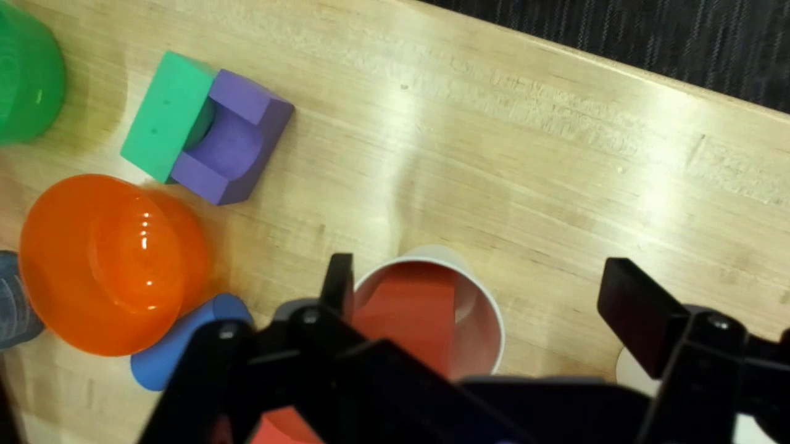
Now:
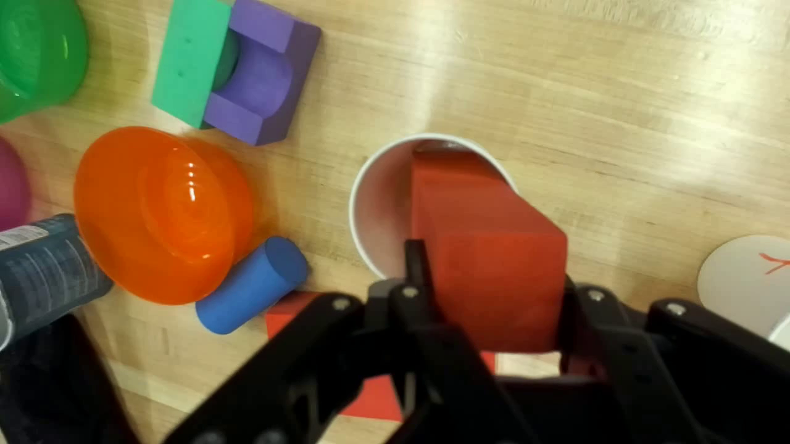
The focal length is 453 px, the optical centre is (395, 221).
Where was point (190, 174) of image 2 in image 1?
[145, 224]
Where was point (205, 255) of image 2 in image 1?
[150, 306]
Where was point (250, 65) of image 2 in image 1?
[223, 130]
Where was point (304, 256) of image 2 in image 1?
[251, 316]
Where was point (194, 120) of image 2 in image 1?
[159, 174]
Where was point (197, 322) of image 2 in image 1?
[129, 376]
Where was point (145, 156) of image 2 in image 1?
[104, 203]
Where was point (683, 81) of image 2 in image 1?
[605, 189]
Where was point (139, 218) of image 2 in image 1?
[86, 263]
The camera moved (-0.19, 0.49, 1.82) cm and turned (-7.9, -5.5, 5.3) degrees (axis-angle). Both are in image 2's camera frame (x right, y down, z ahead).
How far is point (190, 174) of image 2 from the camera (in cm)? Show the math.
In image 1: (145, 224)
Lens distortion: small
With the camera's turn undone = (145, 224) rotated by (7.9, 5.5, -5.3) degrees = (196, 183)
Shift in y = 183 - 174 = 9 px, too small to triangulate
Depth ≈ 32.8 cm
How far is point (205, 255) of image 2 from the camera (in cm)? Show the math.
In image 1: (150, 306)
Lens distortion: small
With the camera's turn undone = (150, 306) rotated by (7.9, 5.5, -5.3) degrees = (213, 259)
Shift in x = 213 - 205 = 8 px, too small to triangulate
Depth ≈ 34.3 cm
